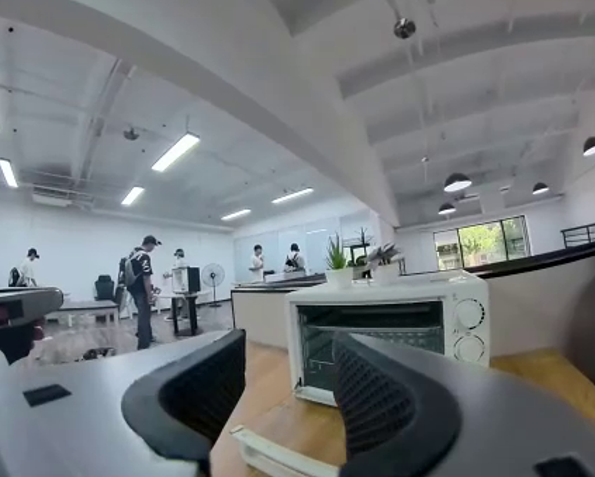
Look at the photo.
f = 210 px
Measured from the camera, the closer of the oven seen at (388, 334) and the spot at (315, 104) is the oven seen at (388, 334).
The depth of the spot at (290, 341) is 48 centimeters.
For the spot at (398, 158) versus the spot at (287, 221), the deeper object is the spot at (287, 221).
